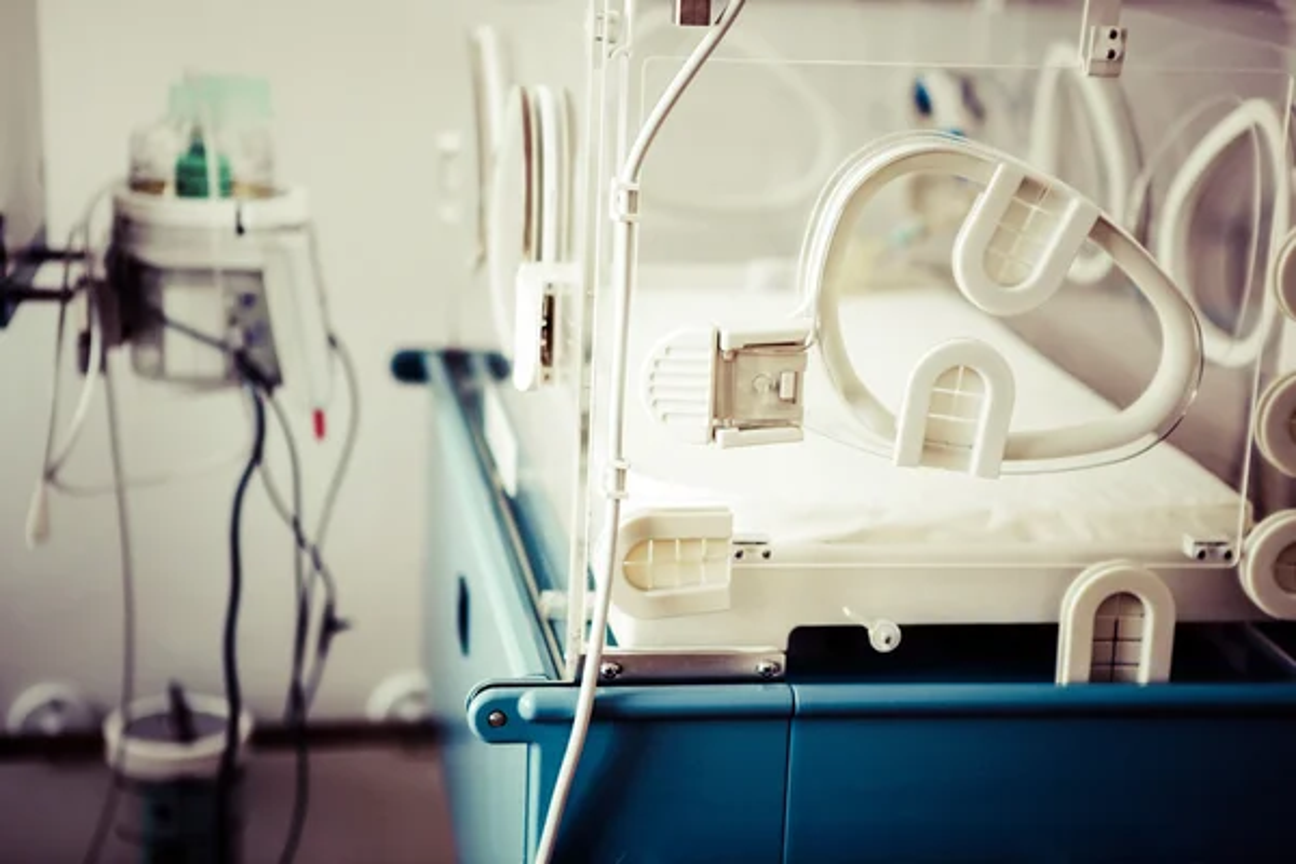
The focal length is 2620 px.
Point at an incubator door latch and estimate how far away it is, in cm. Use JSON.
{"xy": [729, 385], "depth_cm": 147.2}
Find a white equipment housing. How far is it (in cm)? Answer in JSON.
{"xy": [223, 290], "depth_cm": 213.3}
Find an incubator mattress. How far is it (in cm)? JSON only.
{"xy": [910, 495], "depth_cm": 161.6}
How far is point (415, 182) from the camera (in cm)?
224.6
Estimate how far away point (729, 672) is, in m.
1.556
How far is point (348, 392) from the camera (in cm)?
229.8
